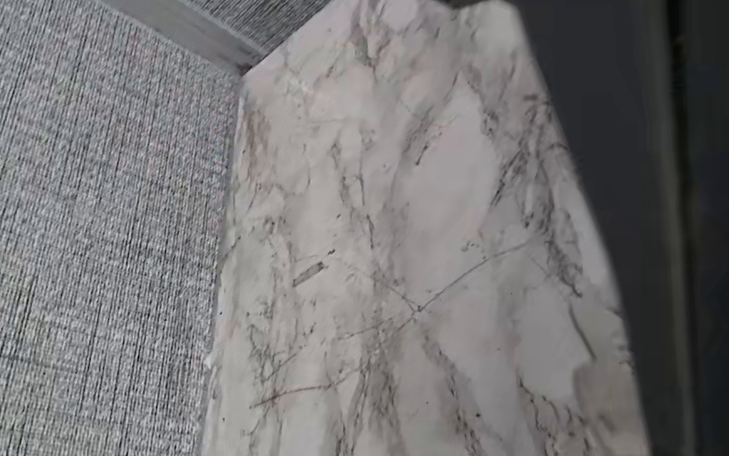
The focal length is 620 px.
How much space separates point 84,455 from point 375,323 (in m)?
0.31

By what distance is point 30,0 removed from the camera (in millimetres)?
625

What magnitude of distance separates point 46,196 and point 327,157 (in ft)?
0.94

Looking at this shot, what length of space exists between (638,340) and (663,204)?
0.061ft

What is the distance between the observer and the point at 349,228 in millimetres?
520

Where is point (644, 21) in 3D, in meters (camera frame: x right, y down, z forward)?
(0.033, -0.023, 0.079)

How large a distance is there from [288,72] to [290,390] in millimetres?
329

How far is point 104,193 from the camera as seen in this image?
631mm

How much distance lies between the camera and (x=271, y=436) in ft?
1.68

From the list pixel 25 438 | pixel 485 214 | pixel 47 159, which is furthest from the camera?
pixel 47 159

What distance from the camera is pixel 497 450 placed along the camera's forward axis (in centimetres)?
36.8

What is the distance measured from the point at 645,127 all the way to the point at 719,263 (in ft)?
0.06

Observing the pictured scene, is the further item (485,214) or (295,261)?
(295,261)

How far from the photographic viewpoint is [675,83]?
0.263 feet

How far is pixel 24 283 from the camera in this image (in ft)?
1.79

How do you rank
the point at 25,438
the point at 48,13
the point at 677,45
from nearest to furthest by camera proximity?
1. the point at 677,45
2. the point at 25,438
3. the point at 48,13

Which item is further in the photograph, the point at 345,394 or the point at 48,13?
the point at 48,13

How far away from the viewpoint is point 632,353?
0.09 metres

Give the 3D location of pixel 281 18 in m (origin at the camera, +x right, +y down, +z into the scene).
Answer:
(-0.107, -0.248, 0.770)

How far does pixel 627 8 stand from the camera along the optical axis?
0.08 metres

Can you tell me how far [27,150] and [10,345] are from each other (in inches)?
7.27

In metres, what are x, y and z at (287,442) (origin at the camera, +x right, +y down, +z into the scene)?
(-0.064, 0.162, 0.494)

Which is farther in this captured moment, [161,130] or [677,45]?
[161,130]
